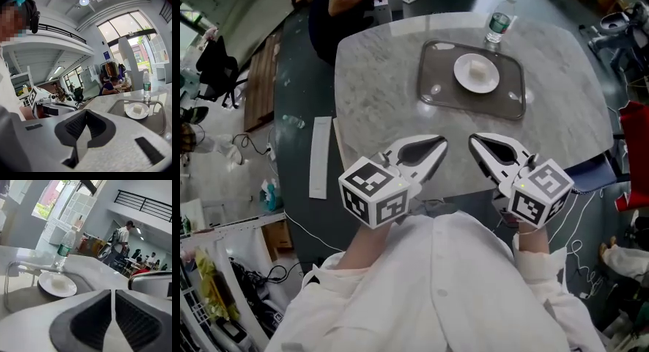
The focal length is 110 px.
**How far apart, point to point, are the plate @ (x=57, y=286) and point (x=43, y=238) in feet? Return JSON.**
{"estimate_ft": 10.9}

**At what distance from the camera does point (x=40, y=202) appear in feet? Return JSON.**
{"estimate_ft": 11.3}

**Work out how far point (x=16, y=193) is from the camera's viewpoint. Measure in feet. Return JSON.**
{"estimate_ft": 4.9}

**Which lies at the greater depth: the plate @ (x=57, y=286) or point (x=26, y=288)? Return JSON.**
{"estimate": "plate @ (x=57, y=286)"}

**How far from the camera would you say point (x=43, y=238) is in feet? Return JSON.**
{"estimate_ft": 11.1}

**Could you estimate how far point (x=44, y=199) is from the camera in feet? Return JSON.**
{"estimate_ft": 11.4}

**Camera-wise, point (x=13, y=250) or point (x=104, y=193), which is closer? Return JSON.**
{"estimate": "point (x=13, y=250)"}

